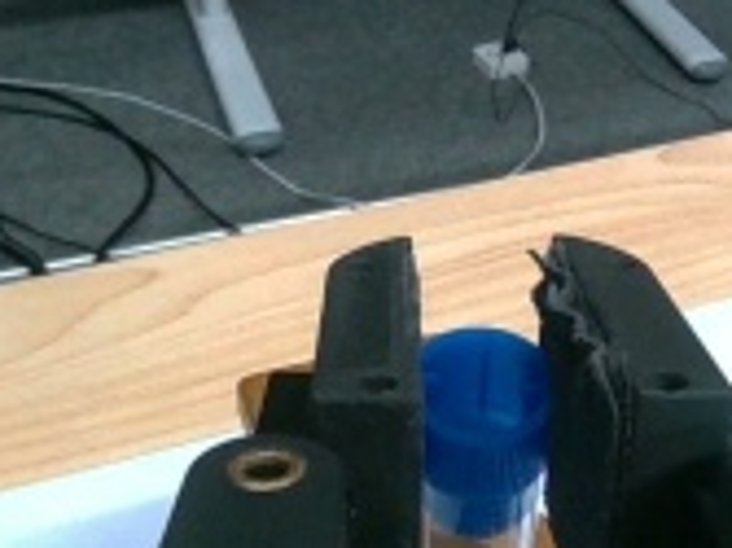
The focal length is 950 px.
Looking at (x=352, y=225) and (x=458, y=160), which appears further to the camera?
(x=458, y=160)

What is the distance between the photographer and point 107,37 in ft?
5.228

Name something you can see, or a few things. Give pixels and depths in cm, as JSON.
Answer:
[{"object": "blue-capped tube", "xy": [479, 493], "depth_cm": 9.1}]

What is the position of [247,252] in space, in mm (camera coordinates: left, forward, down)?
(40, 330, -7)

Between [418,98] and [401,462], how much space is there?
142.8cm

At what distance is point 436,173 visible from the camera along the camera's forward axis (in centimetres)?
134.1

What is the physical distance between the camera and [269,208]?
1278 millimetres

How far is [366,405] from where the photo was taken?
7.6cm

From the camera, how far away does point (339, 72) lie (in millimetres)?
1525

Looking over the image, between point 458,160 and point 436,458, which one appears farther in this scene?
point 458,160

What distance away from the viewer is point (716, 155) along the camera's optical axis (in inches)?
14.84

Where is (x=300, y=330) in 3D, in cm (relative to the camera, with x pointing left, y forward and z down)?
(2.1, 30.3, 1.8)

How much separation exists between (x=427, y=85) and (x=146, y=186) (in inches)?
18.60

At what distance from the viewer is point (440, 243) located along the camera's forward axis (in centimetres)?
33.6

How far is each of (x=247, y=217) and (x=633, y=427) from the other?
120.9cm

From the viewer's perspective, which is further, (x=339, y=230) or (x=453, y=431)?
(x=339, y=230)

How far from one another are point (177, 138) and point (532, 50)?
0.610 meters

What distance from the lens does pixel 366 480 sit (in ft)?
0.254
